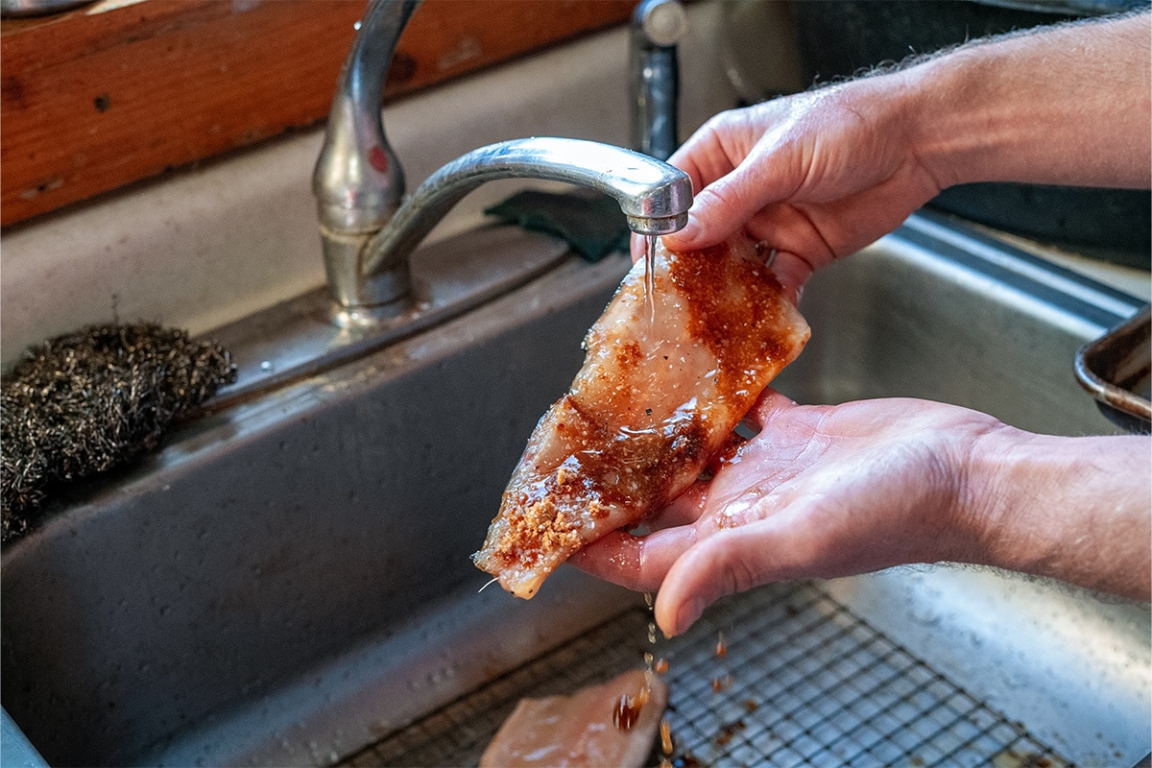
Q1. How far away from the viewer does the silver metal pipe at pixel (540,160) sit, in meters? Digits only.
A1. 0.767

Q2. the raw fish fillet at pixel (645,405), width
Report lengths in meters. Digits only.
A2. 0.073

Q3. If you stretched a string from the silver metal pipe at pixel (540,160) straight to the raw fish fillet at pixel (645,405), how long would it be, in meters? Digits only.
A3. 0.132

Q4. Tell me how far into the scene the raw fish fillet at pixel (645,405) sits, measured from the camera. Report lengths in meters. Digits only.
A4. 0.832

